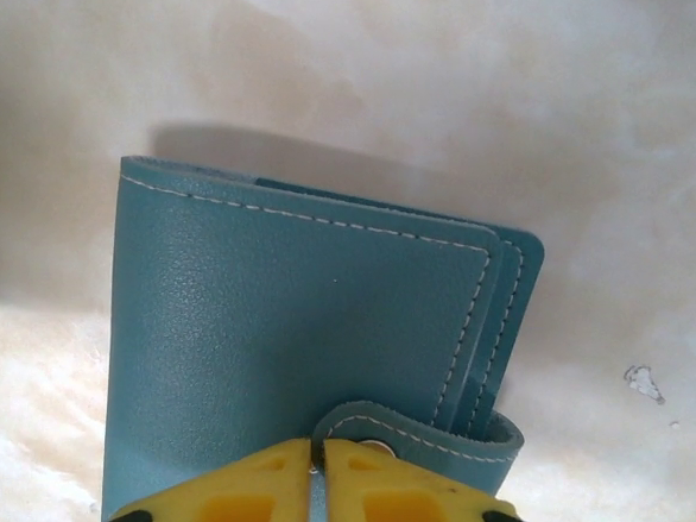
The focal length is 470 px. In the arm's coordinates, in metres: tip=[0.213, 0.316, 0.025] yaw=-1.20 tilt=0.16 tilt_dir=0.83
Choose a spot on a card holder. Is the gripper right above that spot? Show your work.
Card holder: pixel (280, 308)
Going straight down, the gripper lands at: (323, 411)
Error right in the image ≈ -0.008 m
Error up in the image ≈ 0.033 m
Image right, in the arm's axes = (cos(yaw), sin(yaw)) = (cos(-1.20), sin(-1.20)) = (0.362, -0.932)
Image up, in the arm's axes = (-sin(yaw), cos(yaw)) = (0.932, 0.362)
Move = error right × image right + error up × image up = -0.008 × (0.362, -0.932) + 0.033 × (0.932, 0.362) = (0.028, 0.019) m
Target = tip + move = (0.213, 0.316) + (0.028, 0.019) = (0.241, 0.335) m
Length of the move = √(0.028² + 0.019²) = 0.034 m
Lined up (within 0.02 m)? 0.034 ≥ 0.02, so no
